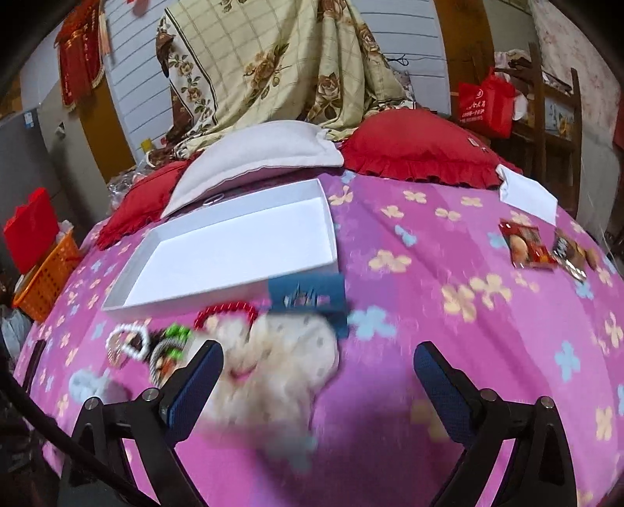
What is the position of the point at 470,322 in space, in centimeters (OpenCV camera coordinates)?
(13.5, 3.9, 17.3)

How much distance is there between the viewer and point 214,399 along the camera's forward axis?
0.445 ft

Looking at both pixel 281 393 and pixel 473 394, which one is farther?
pixel 281 393

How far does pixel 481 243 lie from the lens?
237mm

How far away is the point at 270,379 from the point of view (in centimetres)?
14.7

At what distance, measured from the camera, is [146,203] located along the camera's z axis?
512 millimetres

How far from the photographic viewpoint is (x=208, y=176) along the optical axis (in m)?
0.455

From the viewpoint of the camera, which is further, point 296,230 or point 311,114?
point 311,114

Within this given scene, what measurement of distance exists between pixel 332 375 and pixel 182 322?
181 millimetres

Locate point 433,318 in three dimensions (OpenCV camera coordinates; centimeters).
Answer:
(10.3, 3.6, 18.7)

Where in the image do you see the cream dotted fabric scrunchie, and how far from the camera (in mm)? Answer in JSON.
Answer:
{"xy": [280, 362], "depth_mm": 157}

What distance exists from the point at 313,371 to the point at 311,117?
984mm

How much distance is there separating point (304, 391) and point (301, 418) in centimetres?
1.9

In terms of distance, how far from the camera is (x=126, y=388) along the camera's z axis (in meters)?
0.187

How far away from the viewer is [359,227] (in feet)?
0.988

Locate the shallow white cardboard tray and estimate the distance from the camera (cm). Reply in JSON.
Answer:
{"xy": [218, 297], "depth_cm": 23.4}

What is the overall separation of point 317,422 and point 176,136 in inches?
48.18

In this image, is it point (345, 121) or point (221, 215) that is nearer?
point (221, 215)

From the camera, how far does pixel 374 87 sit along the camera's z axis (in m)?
0.744
